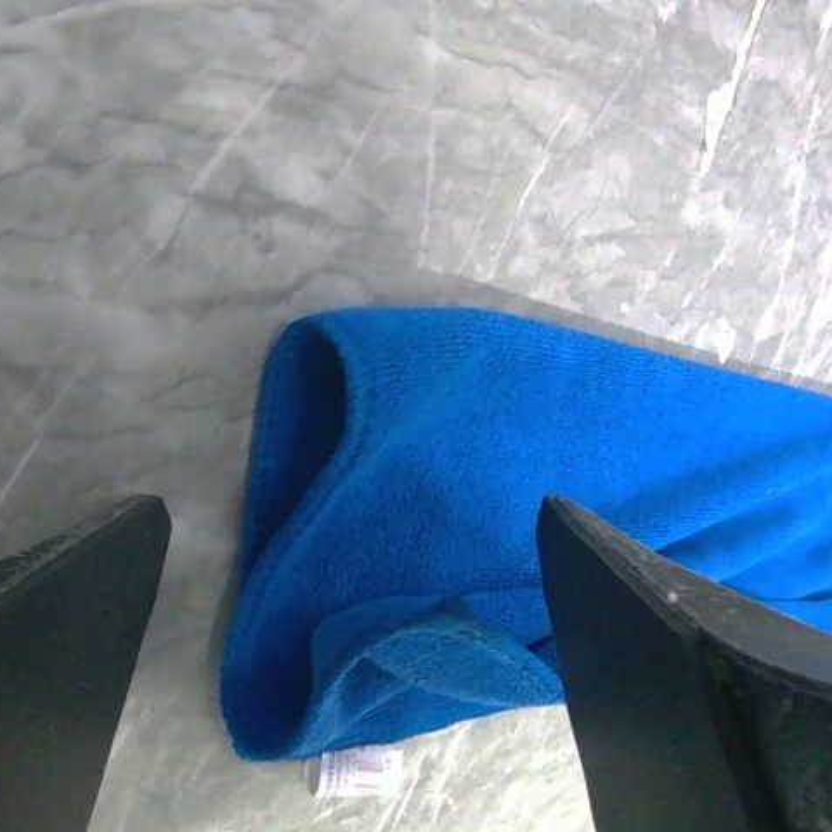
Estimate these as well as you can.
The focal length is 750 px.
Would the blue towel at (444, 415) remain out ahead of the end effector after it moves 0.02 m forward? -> Yes
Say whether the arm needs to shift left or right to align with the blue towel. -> Right
